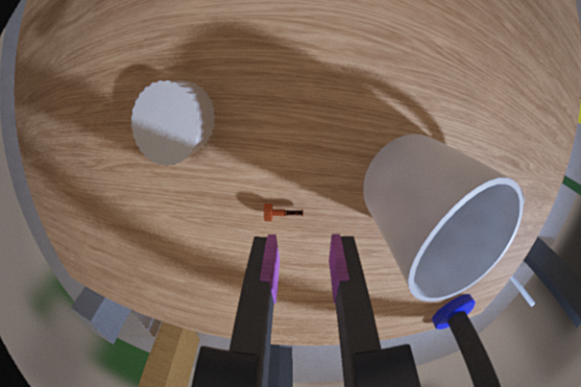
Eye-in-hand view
Query: From the wrist camera's point of view, how high or low is the mug at pixel [423, 202] relative to the gripper's aim (centimetres)? Use signs: + is down.
Result: -3.7
Query: Which direction, up or down in its own view, must the hand go to point right at the cap at pixel [172, 121]?
Result: up
Query: Of the bolt at pixel [278, 212] and pixel [205, 229], which is nearer to your fingertips?
Result: bolt at pixel [278, 212]
Query: How far is pixel [175, 120] from the tool's pointing line, up or down, in the wrist camera image (centimetres)? Use signs: + is down.
Result: -7.0
